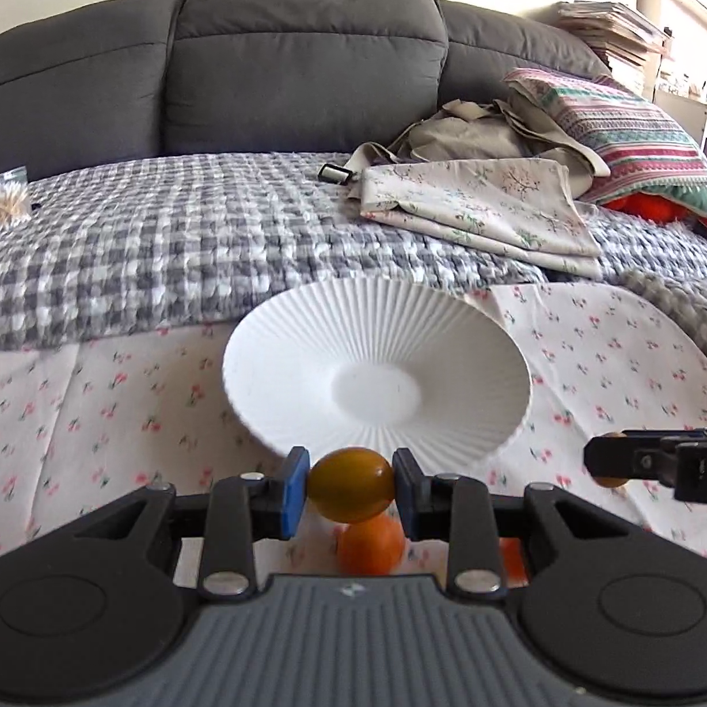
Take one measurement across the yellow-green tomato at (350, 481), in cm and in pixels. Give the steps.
Real span ≈ 2.6 cm
Edges: (350, 447), (350, 523)
Span in the image = 523 − 447 = 76 px
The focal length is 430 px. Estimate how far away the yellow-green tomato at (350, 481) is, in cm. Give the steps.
Distance = focal length × real span ÷ span in the image = 430 × 2.6 ÷ 76 = 14.7 cm
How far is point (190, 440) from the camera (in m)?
0.28
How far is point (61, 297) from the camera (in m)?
0.34
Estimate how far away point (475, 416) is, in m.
0.28
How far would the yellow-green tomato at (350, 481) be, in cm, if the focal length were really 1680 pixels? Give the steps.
Distance = focal length × real span ÷ span in the image = 1680 × 2.6 ÷ 76 = 57.5 cm
